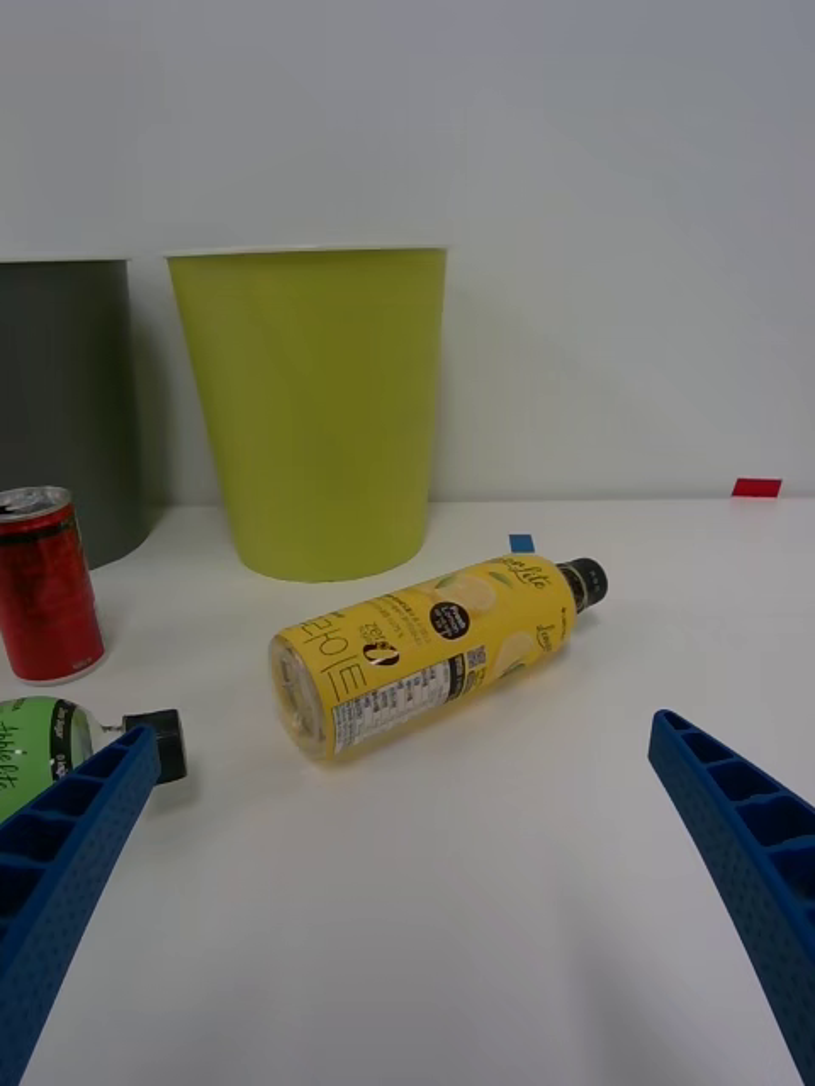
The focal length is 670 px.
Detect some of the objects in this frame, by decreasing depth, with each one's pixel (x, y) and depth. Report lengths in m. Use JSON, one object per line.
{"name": "dark gray bin", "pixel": [68, 403], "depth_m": 0.469}
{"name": "yellow-green bin", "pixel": [316, 370], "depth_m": 0.419}
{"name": "red can", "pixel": [50, 630], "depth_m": 0.375}
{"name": "yellow bottle", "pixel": [354, 676], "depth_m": 0.297}
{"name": "green bottle", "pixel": [43, 738], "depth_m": 0.247}

